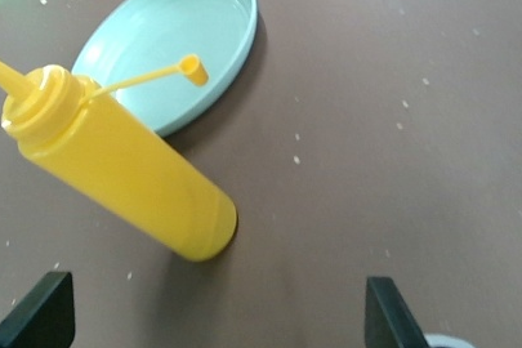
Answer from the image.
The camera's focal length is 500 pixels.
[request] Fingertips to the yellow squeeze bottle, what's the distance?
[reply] 4.0 in.
